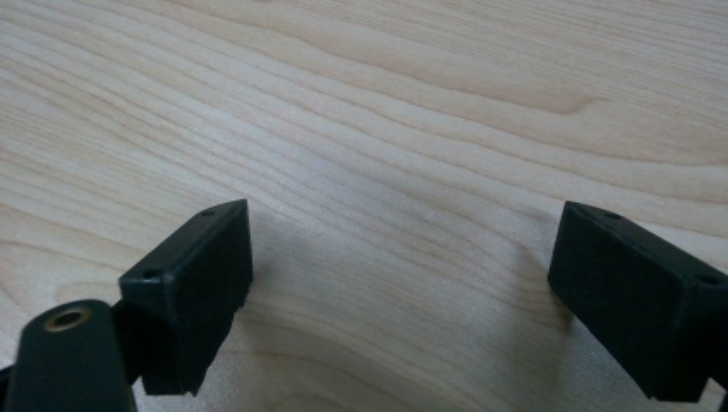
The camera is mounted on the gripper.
Query: depth of the surface at 351,74 relative to the surface at 455,268, how much more
[1] 3.2 cm
[2] 1.6 cm
Result: [1] 3.2 cm
Query: depth from camera for the surface at 277,98
[1] 34.2 cm
[2] 13.2 cm
[3] 8.2 cm
[4] 21.2 cm
Result: [2] 13.2 cm
Query: If you measured from the camera, would the surface at 361,316 or the surface at 212,33 be closer?
[1] the surface at 212,33
[2] the surface at 361,316
Result: [2] the surface at 361,316
Query: Quick one: the surface at 639,261 nearer the lens than the surface at 539,236?
[1] Yes
[2] No
Result: [1] Yes
Query: Distance of the surface at 212,33 relative to the surface at 639,261?
[1] 3.7 cm
[2] 32.7 cm
[3] 7.6 cm
[4] 15.8 cm
Result: [4] 15.8 cm
Query: I want to know how far the surface at 539,236 is from the surface at 361,316.
[1] 3.0 cm
[2] 5.7 cm
[3] 1.6 cm
[4] 10.8 cm
Result: [2] 5.7 cm
